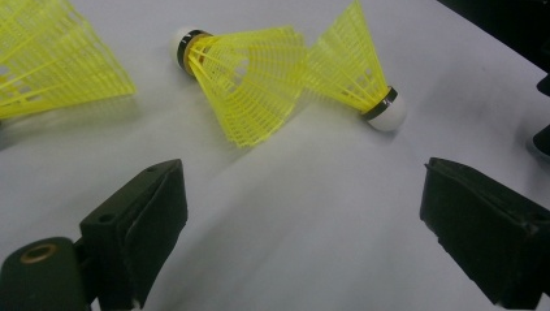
In this image, which is closer: the spot at pixel (x=518, y=55) or the spot at pixel (x=208, y=172)? Answer: spot at pixel (x=208, y=172)
Out of the spot at pixel (x=295, y=142) and the spot at pixel (x=522, y=137), which one is the farther away? Answer: spot at pixel (x=522, y=137)
Is the spot at pixel (x=366, y=61) nearer to the point the photo was taken from than the spot at pixel (x=33, y=16)? Answer: No
What's the range from the camera to the spot at pixel (x=135, y=126) (centimetres)? Leave out the unit. Answer: 15.0
